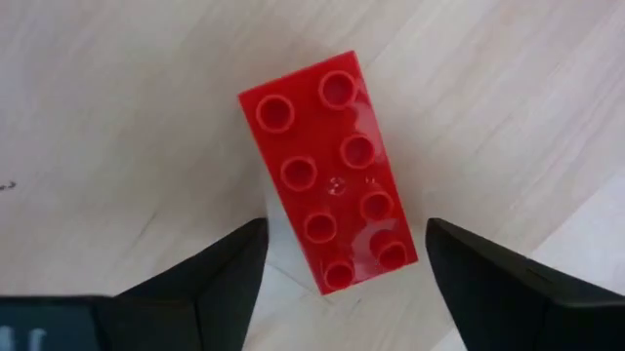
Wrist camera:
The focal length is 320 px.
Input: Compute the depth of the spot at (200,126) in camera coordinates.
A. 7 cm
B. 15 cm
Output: A.
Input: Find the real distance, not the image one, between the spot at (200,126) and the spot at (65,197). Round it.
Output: 4 cm
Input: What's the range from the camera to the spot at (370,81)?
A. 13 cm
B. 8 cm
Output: B.
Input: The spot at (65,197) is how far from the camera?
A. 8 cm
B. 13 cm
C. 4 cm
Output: A.
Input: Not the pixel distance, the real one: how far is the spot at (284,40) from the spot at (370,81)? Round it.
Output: 2 cm
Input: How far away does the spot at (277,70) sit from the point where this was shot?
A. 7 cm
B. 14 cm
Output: A.
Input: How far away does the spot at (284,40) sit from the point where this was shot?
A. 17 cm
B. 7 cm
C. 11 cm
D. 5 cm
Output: B.
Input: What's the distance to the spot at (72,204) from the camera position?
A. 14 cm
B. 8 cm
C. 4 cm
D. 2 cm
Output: B.
